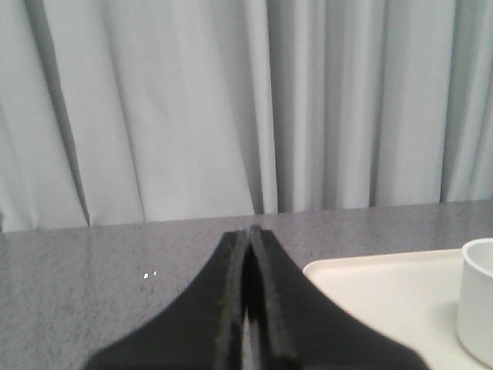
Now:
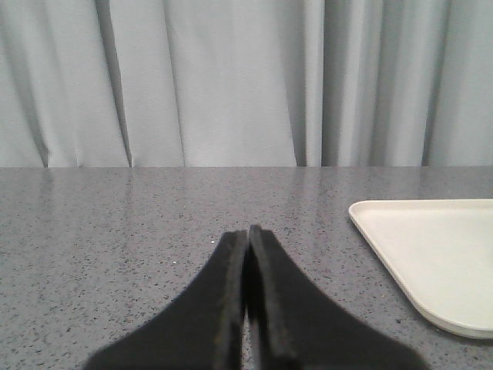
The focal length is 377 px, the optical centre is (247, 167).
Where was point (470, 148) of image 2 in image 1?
[411, 188]
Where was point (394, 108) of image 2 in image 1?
[341, 154]
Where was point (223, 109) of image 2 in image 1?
[181, 163]
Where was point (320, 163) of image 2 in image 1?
[276, 209]
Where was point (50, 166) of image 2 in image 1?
[5, 231]
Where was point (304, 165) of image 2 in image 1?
[262, 213]
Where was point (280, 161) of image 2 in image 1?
[238, 210]
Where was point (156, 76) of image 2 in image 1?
[112, 137]
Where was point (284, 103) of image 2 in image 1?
[240, 156]
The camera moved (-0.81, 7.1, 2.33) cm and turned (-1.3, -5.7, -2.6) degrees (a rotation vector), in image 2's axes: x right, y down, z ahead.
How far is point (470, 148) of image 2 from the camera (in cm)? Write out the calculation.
In image 1: (411, 188)
Lens distortion: small
Without the rotation = (411, 188) rotated by (1.3, 5.7, 2.6) degrees = (457, 189)
Parallax in y = 189 − 148 = 41 px
Pixels from centre = 189 − 167 = 22 px
Depth = (focal length × move down − pixels from centre × move ahead) / parallax = (377 × 7.1 − 22 × 2.33) / 41 = (2676.7 − 51.26) / 41 = 2625.44 / 41 = 64.0 cm
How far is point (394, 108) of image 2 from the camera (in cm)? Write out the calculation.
In image 1: (341, 154)
Lens distortion: small
Without the rotation = (341, 154) rotated by (1.3, 5.7, 2.6) degrees = (383, 150)
Parallax in y = 150 − 108 = 42 px
Pixels from centre = 150 − 167 = -17 px
Depth = (focal length × move down − pixels from centre × move ahead) / parallax = (377 × 7.1 − (-17) × 2.33) / 42 = (2676.7 − (-39.61)) / 42 = 2716.31 / 42 = 64.7 cm
